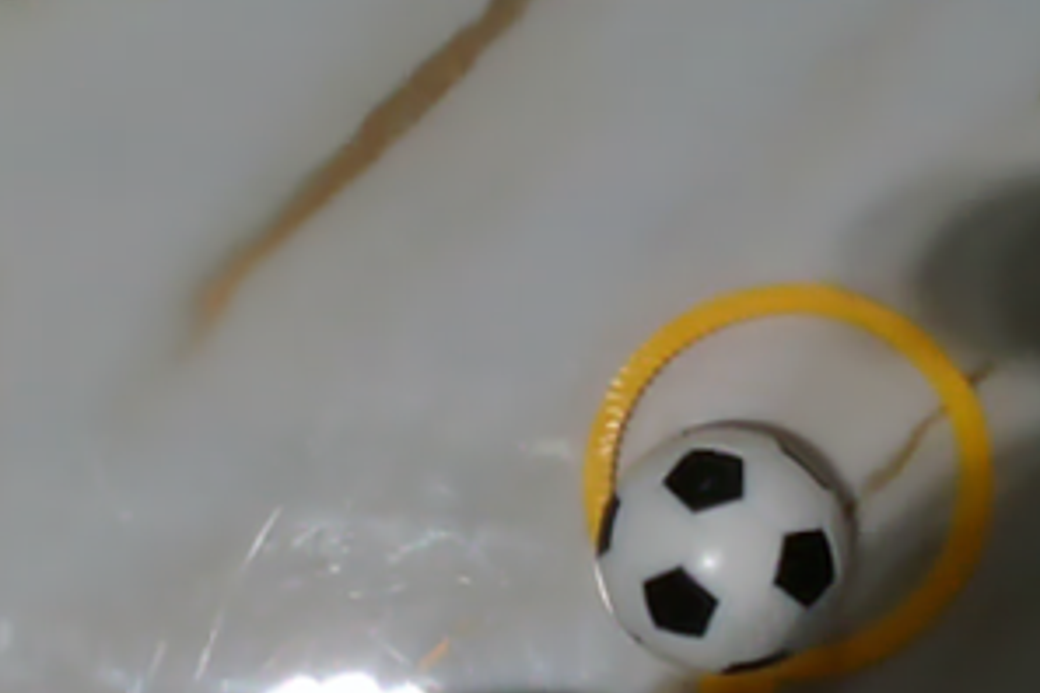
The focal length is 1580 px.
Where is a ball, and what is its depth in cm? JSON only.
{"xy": [726, 533], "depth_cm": 21.4}
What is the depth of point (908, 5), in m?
0.243
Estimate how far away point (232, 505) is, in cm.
25.9
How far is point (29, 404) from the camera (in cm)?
26.5
